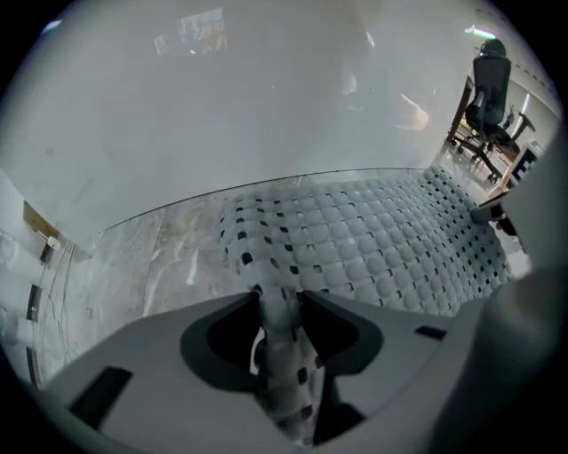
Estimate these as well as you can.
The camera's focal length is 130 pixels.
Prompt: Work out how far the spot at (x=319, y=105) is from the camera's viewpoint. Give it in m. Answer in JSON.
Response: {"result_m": 0.164}

